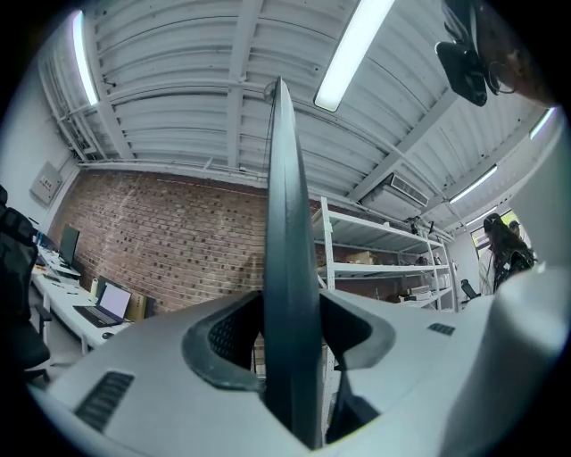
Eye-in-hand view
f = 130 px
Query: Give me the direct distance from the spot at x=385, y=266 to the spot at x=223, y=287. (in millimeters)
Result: 1504 mm.
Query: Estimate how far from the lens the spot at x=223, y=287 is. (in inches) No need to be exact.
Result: 45 in.
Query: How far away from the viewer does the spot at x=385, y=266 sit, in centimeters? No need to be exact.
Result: 101 cm.
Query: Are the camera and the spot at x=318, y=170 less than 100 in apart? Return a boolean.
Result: True
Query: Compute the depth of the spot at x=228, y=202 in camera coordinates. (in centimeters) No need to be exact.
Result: 153 cm.
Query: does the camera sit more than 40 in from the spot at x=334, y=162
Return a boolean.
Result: True
